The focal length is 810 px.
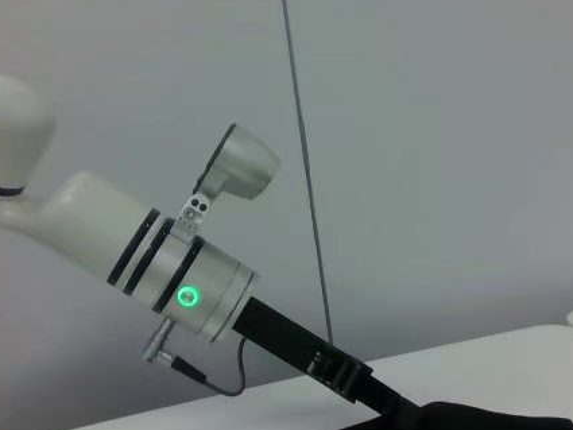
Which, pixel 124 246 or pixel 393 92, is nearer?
pixel 124 246

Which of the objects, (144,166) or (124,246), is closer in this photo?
(124,246)

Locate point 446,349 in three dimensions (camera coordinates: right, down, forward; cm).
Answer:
(15.2, 12.8, 77.6)

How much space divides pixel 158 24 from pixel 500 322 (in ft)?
1.520

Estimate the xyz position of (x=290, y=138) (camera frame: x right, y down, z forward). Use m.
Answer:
(0.004, -0.075, 0.794)

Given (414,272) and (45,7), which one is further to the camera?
(414,272)

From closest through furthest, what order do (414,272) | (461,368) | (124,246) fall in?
(124,246) < (461,368) < (414,272)

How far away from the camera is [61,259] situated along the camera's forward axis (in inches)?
31.06

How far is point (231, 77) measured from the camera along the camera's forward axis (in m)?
0.771

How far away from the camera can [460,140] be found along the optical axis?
81.9 centimetres

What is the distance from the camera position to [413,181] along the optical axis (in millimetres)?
821

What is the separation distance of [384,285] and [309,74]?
229 mm

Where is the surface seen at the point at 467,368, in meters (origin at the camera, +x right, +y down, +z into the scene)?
(0.160, 0.136, 0.728)

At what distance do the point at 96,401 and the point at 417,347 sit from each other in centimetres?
33.4

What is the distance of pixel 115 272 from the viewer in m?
0.506

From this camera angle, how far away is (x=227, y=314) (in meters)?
0.523

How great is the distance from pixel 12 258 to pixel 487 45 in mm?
501

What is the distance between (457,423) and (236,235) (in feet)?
1.029

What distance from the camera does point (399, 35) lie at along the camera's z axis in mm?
786

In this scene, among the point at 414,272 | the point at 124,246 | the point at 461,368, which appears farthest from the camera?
the point at 414,272

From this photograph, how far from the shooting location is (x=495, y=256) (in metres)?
0.851

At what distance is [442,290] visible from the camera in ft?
2.793

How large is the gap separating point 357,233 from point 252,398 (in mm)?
200
